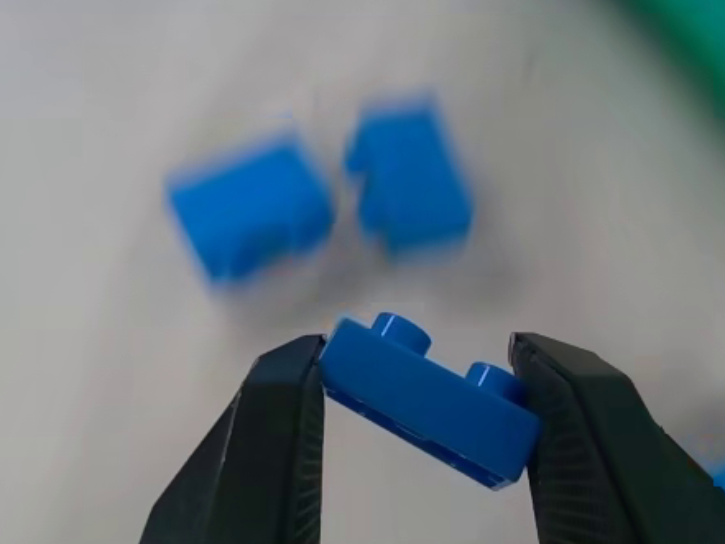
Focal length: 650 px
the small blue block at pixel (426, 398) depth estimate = 8.7 centimeters
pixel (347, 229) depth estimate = 17.3 centimeters
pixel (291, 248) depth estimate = 16.3 centimeters
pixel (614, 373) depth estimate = 7.6 centimeters
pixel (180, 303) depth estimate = 16.5 centimeters
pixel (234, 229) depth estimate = 15.3 centimeters
